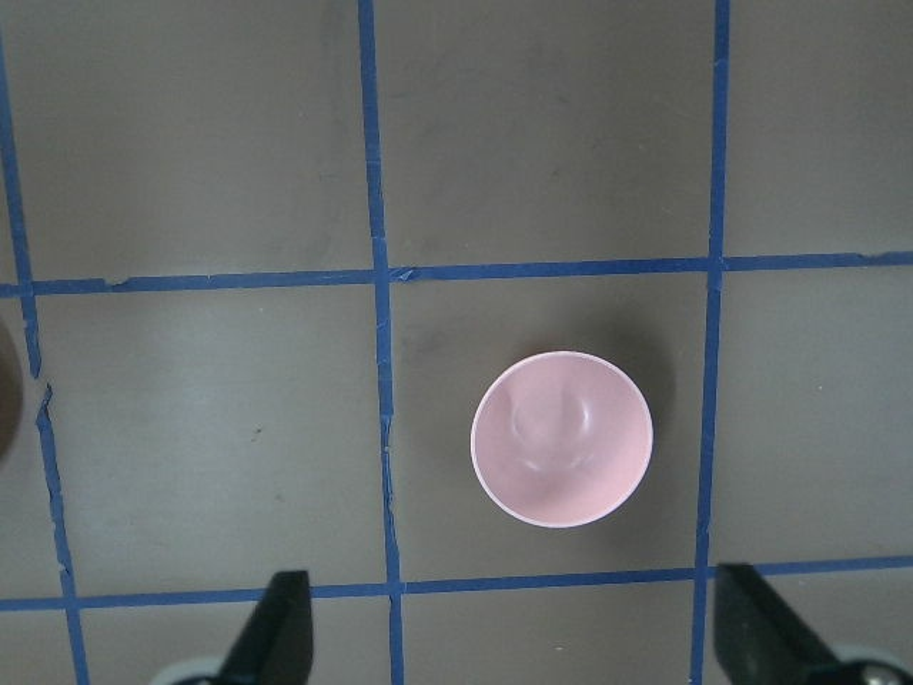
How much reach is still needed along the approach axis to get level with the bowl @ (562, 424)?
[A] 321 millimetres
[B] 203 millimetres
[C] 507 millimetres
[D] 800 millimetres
[A] 321 millimetres
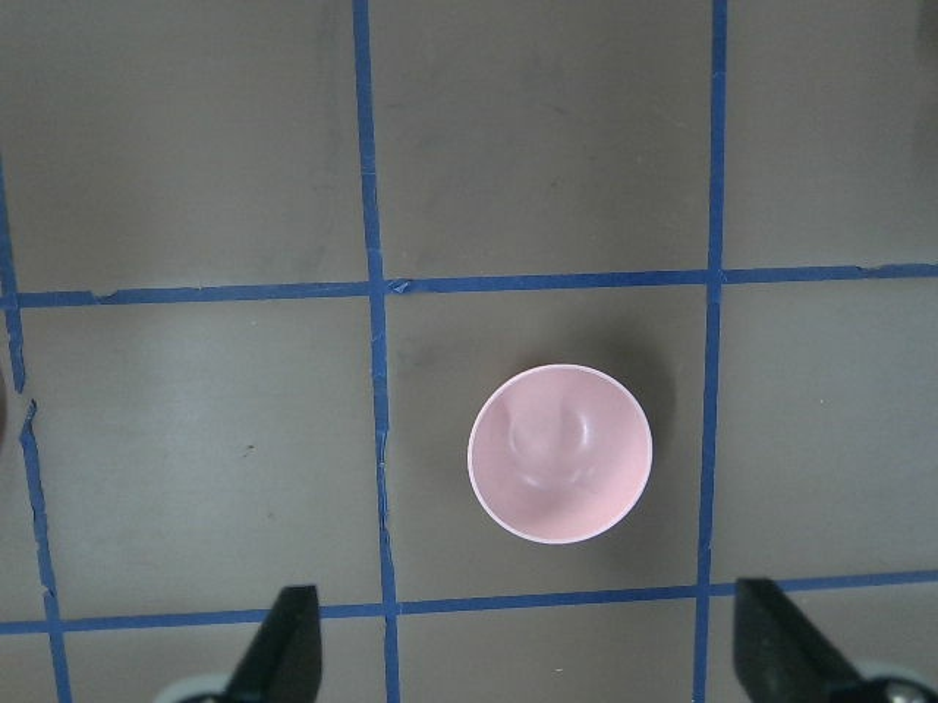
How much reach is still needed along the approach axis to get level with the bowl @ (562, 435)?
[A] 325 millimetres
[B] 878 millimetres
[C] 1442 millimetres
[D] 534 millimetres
[A] 325 millimetres
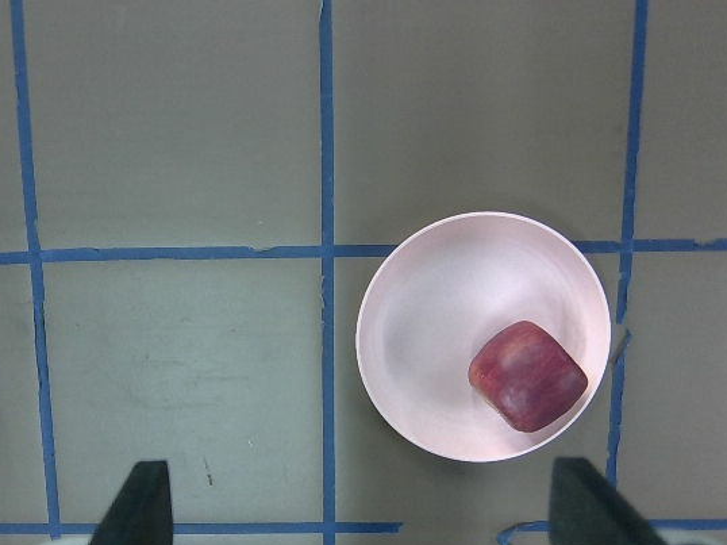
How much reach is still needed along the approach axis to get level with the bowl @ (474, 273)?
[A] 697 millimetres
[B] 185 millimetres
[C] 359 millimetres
[C] 359 millimetres
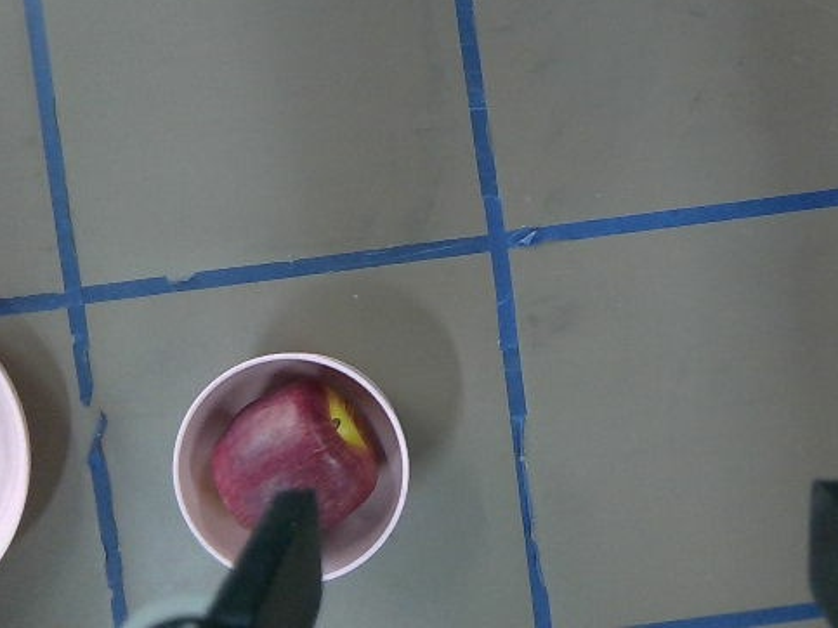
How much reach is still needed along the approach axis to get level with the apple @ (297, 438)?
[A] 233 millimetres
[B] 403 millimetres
[A] 233 millimetres
